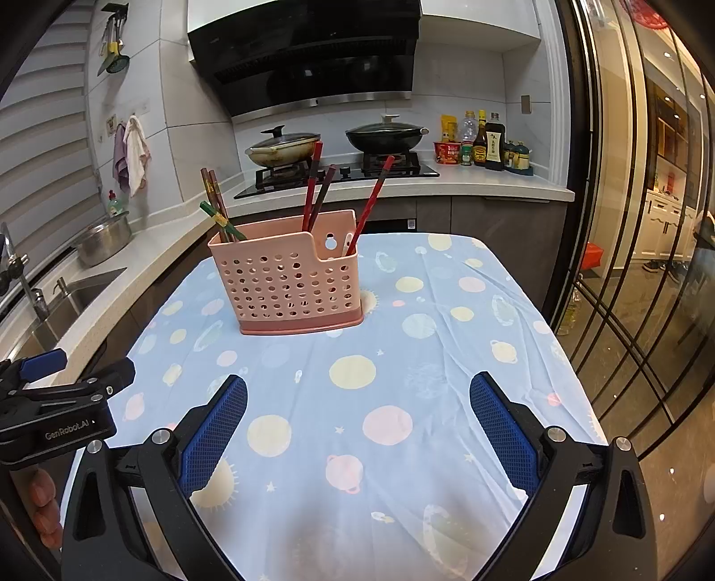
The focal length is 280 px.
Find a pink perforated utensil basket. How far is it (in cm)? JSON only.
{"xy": [289, 281], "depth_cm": 33.3}
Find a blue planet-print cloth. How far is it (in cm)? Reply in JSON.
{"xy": [361, 466], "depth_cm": 22.1}
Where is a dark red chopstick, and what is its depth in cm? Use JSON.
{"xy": [318, 144], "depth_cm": 24.3}
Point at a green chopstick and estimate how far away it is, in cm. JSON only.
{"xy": [204, 206], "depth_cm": 24.9}
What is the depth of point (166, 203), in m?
0.811
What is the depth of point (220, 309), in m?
0.438
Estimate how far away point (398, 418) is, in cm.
26.1
